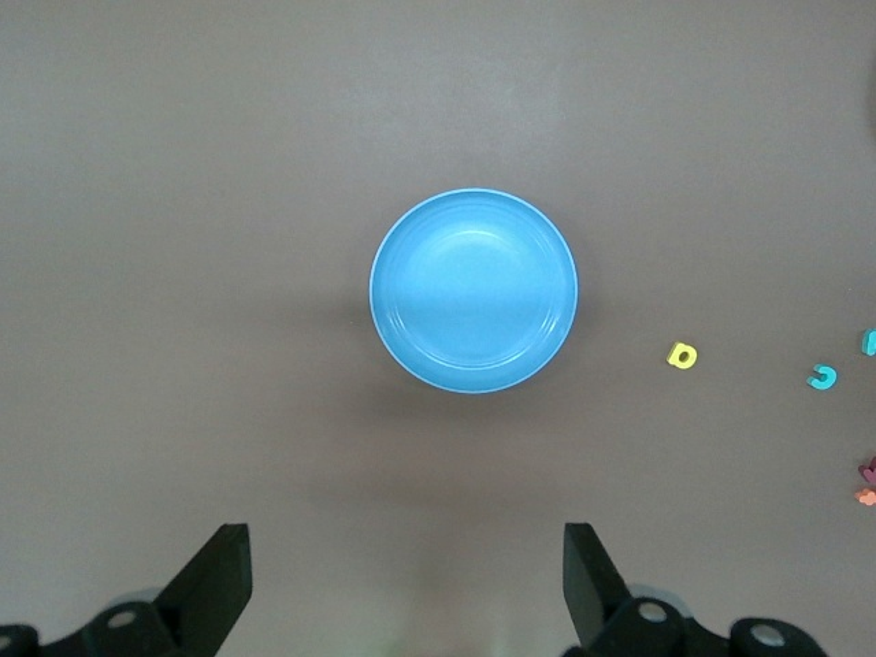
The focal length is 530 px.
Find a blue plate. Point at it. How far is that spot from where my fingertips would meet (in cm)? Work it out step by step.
Where the fingertips would meet: at (409, 535), depth ~ 16.4 cm
Blue plate: at (472, 273), depth ~ 51.7 cm
Ahead = object depth - fingertip depth = 51.7 - 16.4 = 35.3 cm
Right of the fingertips ~ 4.0 cm
Down from the fingertips ~ -12.2 cm
Straight-line distance = sqrt(ahead**2 + right**2 + down**2) = sqrt(35.3**2 + 4.0**2 + (-12.2)**2) = 37.6 cm
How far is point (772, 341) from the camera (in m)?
0.529
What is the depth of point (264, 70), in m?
0.480
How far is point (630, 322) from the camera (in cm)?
52.9
